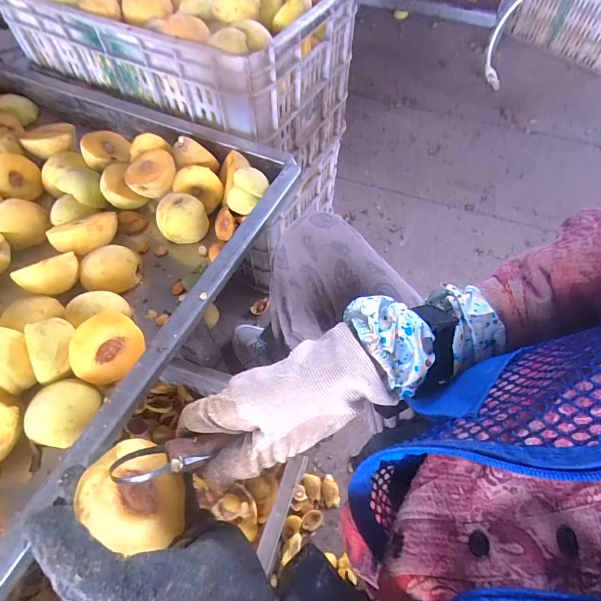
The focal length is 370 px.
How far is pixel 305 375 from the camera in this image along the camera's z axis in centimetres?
25.2

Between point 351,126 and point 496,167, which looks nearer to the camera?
point 496,167

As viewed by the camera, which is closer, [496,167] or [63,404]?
[63,404]

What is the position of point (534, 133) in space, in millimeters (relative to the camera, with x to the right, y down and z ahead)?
(788, -564, 1261)

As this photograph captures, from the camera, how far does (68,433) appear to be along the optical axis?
347mm

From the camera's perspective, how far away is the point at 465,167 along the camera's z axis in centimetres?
119.8

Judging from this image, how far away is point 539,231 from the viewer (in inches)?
40.47

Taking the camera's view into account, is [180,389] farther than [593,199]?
No

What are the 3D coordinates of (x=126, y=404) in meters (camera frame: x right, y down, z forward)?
(-0.153, 0.092, 0.330)

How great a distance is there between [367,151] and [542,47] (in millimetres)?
1013

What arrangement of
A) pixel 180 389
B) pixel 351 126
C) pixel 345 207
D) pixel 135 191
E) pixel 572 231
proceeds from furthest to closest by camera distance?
pixel 351 126 > pixel 345 207 > pixel 180 389 > pixel 135 191 > pixel 572 231

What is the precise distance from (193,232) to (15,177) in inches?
10.65

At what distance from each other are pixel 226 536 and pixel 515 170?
50.76 inches

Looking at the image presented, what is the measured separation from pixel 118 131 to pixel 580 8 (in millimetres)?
1766

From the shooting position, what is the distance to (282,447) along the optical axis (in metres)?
0.241

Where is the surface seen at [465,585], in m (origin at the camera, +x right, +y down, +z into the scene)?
(0.093, 0.161, 0.212)

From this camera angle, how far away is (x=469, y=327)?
0.270m

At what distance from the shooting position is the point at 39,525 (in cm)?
20.1

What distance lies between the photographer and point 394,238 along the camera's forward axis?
103.1 cm

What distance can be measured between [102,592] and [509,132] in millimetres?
1538

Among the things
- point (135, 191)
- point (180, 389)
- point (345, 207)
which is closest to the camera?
point (135, 191)

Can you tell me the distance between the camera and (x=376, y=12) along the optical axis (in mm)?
1630

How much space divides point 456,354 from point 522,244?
90.0cm
